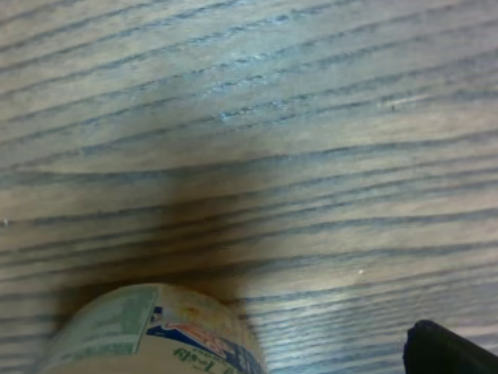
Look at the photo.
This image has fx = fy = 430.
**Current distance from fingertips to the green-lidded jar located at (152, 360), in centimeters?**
1.6 centimeters

